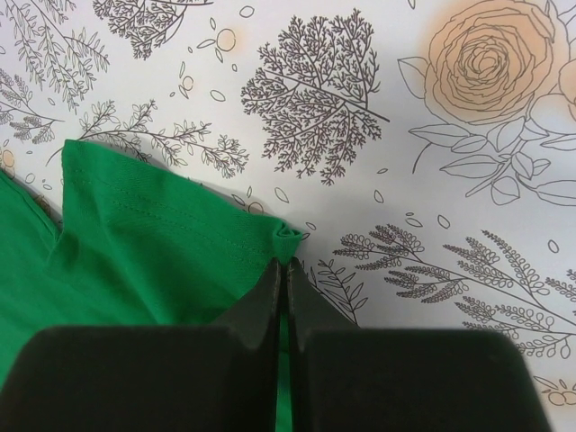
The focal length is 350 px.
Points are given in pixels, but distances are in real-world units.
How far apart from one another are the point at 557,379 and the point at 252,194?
0.434 ft

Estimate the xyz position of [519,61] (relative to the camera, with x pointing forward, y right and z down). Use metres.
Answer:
(0.111, 0.073, -0.050)

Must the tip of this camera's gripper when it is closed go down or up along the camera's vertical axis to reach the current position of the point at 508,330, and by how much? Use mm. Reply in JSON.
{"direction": "down", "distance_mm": 21}

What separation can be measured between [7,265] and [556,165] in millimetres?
281

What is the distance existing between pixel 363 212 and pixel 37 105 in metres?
0.189

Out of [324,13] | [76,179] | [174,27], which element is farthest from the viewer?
[76,179]

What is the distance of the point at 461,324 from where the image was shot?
0.431 feet

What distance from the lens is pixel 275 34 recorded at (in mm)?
138

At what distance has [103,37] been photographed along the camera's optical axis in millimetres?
170

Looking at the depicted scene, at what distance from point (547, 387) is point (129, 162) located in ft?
0.639

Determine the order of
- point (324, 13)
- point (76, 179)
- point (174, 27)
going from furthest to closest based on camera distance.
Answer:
point (76, 179) → point (174, 27) → point (324, 13)

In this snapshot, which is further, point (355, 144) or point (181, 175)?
point (181, 175)

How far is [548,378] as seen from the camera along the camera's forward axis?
0.405 ft

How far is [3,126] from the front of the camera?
0.209m

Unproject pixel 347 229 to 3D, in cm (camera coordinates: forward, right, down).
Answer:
(14.1, 2.4, 0.4)

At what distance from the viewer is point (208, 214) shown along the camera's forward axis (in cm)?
16.0

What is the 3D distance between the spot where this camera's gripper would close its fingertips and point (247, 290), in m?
0.024

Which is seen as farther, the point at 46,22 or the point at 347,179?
the point at 46,22

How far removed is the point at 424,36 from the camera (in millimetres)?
119

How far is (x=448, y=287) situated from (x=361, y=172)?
5.4 centimetres

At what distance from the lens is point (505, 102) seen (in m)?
0.114

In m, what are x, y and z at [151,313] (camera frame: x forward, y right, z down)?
(0.173, -0.067, 0.046)

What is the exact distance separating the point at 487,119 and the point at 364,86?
43 mm

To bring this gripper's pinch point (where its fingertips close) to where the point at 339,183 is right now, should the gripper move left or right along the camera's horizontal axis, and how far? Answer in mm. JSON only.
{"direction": "right", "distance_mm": 22}

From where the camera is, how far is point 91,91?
7.03 inches

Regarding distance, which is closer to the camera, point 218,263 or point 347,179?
point 347,179

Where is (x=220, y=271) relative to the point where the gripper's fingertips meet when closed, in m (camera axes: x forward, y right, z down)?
(0.013, -0.030, 0.004)
